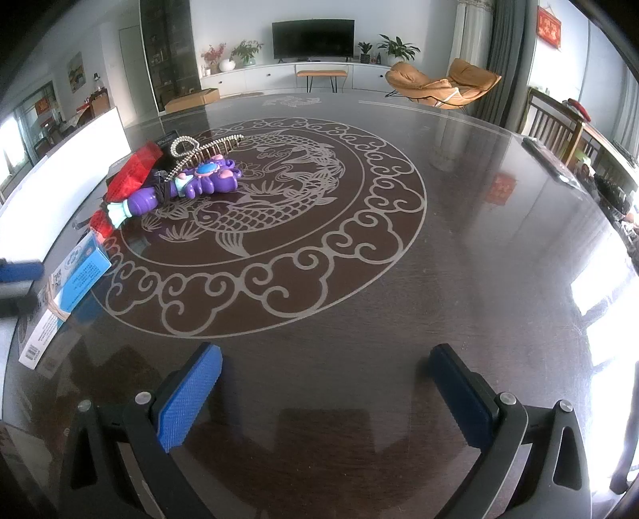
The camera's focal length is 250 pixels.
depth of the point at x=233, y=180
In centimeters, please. 19.0 cm.
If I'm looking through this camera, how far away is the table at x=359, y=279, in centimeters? 14.5 cm.
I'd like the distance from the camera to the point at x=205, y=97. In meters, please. 1.879 m.
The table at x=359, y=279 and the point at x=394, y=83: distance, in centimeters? 199.4 cm.
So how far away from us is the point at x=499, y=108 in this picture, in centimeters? 147.1 cm.
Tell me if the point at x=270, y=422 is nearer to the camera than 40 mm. No.
